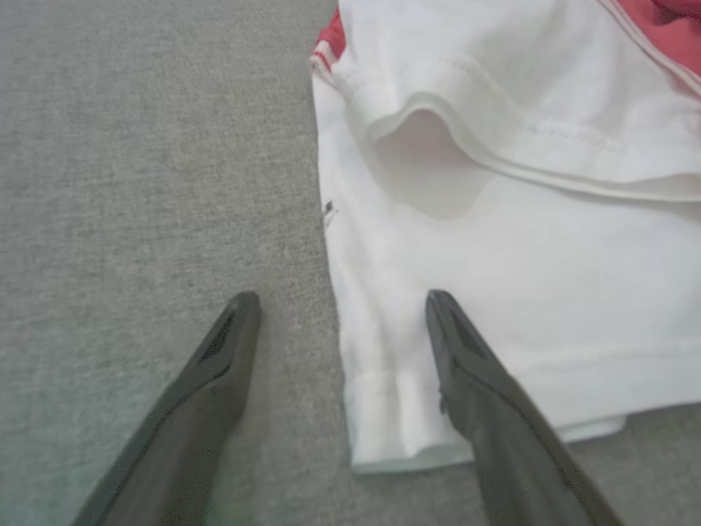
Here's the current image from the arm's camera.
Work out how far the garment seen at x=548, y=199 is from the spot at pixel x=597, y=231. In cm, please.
1.7

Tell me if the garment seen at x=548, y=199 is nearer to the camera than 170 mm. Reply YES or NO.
YES

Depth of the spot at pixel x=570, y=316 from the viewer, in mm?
108

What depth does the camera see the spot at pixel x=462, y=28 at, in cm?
11.9

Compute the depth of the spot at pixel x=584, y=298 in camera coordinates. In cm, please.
11.3

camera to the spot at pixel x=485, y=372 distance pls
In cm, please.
8.0

